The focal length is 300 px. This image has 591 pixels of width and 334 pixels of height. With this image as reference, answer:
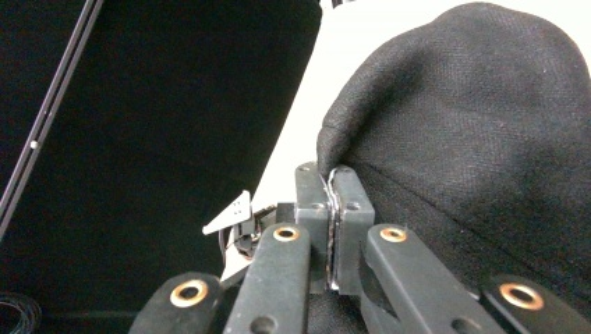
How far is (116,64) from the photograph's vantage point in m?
1.02

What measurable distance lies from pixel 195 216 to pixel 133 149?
15.82 inches

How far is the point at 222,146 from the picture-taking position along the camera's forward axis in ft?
4.35

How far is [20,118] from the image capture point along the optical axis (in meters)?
0.90

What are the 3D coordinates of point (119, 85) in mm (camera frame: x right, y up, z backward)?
(-605, 285, -1040)

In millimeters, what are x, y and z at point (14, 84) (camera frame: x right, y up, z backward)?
(-813, 244, -874)

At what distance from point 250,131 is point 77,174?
2.214ft

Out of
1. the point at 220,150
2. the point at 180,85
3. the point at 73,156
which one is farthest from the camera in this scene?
the point at 220,150

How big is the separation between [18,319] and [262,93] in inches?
48.73

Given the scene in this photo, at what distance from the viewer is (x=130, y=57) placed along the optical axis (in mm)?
1035

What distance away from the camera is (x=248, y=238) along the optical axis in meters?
0.47

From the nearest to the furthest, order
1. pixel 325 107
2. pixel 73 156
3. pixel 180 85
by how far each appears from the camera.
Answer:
1. pixel 325 107
2. pixel 73 156
3. pixel 180 85

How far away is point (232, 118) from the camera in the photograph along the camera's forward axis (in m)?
1.31

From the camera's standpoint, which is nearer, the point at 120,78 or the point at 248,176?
the point at 120,78

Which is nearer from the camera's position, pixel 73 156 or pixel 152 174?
pixel 73 156

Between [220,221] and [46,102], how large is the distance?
85.0 centimetres

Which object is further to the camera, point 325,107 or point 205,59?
point 205,59

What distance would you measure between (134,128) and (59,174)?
0.927ft

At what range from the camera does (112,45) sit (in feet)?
3.27

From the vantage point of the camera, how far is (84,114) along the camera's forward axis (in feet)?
3.30

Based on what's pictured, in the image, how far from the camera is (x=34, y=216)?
1011 mm

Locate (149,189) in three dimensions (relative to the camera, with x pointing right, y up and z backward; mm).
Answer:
(-578, -89, -1207)

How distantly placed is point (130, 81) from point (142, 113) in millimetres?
118
